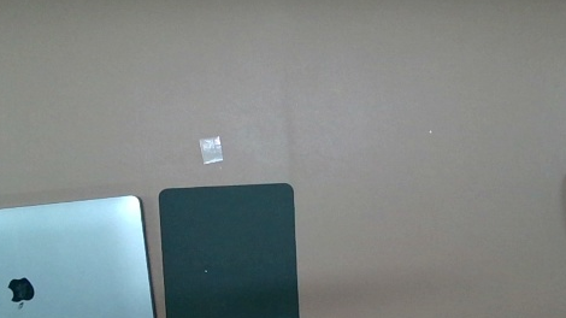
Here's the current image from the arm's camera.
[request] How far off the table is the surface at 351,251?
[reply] 0.000 m
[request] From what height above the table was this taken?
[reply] 0.565 m
